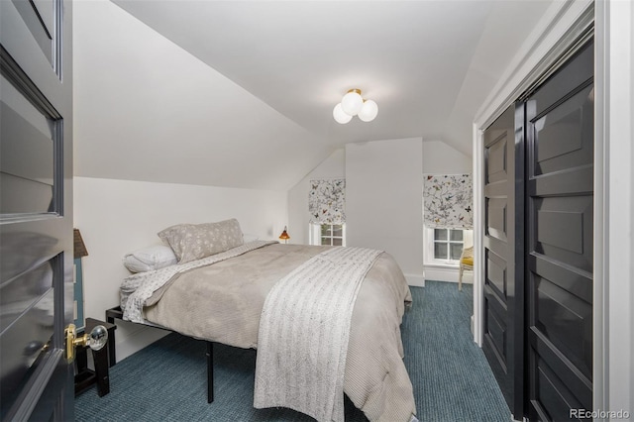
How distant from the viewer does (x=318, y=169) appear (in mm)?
5016

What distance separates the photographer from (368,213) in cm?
438

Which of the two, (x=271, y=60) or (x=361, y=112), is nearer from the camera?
(x=271, y=60)

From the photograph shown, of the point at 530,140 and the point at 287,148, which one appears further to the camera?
the point at 287,148

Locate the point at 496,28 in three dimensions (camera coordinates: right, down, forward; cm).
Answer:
(99, -101, 145)

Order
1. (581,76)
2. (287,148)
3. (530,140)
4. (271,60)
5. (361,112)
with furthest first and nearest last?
1. (287,148)
2. (361,112)
3. (271,60)
4. (530,140)
5. (581,76)

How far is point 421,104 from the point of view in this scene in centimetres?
277

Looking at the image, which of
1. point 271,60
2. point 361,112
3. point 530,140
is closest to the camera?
point 530,140

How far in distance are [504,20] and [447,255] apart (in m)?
3.68

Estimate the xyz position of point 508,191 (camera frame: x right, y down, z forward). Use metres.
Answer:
(1.21, -0.12, 1.66)

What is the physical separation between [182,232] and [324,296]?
66.0 inches

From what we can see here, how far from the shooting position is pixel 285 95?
2492 millimetres

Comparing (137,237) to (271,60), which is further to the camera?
(137,237)

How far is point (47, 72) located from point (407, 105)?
2845 millimetres

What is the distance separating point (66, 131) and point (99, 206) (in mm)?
1861

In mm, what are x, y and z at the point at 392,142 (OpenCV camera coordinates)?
(1220, -1109, 4219)

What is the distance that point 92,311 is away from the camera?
2088mm

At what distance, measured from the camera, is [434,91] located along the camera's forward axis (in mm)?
2434

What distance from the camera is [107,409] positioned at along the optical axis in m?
1.68

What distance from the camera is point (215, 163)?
9.91ft

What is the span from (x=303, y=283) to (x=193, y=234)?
141 cm

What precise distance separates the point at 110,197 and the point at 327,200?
10.9 feet

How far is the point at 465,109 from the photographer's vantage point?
8.54 ft
